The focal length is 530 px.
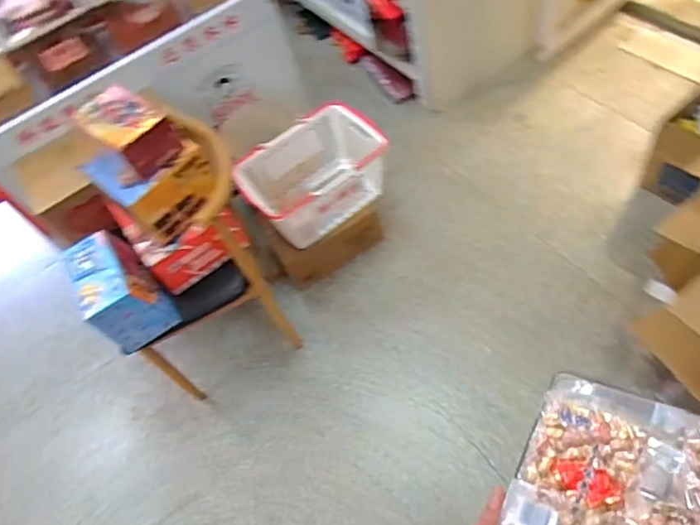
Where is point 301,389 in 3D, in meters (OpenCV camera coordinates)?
(-0.155, 0.403, 1.680)

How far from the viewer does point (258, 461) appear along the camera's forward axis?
5.161 feet

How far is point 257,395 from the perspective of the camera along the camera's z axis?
66.89 inches

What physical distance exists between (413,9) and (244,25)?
65.0 centimetres

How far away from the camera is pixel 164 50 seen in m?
1.75

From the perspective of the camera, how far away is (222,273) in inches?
59.00

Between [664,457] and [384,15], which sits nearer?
[664,457]

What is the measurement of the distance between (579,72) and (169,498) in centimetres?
235.3

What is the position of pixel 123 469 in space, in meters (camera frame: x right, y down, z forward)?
(-0.701, 0.641, 1.645)

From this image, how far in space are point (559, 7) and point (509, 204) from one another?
2.650 ft

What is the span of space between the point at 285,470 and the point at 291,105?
1.36 metres

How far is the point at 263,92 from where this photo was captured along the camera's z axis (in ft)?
6.59

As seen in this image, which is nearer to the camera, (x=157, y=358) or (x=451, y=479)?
(x=451, y=479)

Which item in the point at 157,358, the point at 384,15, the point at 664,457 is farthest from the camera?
the point at 384,15

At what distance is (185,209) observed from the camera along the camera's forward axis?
1346 millimetres

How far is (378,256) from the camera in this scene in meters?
1.88

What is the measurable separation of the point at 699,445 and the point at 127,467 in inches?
65.55

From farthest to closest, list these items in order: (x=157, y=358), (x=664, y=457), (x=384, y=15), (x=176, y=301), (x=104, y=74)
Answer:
(x=384, y=15) > (x=104, y=74) > (x=157, y=358) > (x=176, y=301) > (x=664, y=457)

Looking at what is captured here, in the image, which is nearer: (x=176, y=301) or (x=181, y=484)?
(x=176, y=301)

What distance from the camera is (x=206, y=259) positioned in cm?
142.5

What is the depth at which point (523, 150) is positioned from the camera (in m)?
2.07

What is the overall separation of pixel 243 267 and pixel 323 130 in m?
0.69

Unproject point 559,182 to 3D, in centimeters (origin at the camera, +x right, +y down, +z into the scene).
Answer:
(78.2, -29.8, 196.2)
